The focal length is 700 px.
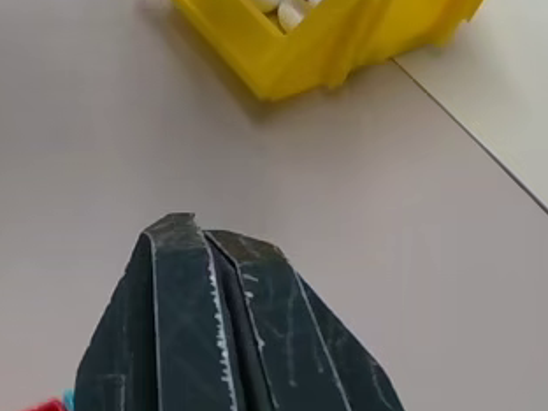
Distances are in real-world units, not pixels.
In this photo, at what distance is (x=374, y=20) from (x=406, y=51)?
0.08 metres

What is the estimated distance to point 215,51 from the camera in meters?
0.37

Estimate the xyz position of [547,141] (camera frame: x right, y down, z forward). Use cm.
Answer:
(14.4, -3.4, 40.2)

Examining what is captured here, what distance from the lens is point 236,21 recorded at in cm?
33.0

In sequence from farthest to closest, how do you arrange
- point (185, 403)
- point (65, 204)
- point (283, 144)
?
point (283, 144)
point (65, 204)
point (185, 403)

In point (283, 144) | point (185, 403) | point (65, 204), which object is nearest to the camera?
point (185, 403)

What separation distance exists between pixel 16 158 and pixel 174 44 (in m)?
0.12

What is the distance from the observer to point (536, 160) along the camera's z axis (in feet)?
1.27

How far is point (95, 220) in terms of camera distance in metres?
0.29

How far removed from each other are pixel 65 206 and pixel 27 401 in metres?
0.09

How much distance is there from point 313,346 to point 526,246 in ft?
0.99

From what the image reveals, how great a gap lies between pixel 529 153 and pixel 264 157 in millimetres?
147

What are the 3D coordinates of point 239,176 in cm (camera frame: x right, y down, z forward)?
(-1.7, -1.4, 32.5)

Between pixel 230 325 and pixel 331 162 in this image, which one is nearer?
pixel 230 325

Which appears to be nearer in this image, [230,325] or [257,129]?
[230,325]

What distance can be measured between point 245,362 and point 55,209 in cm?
23.6

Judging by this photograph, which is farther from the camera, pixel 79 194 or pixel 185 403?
pixel 79 194

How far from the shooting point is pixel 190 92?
35.1 centimetres

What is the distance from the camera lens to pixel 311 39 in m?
0.32

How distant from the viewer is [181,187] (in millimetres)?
312

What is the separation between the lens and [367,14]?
33.1 centimetres

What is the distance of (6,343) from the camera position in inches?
9.55

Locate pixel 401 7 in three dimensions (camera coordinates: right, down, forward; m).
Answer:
(0.061, -0.097, 0.355)
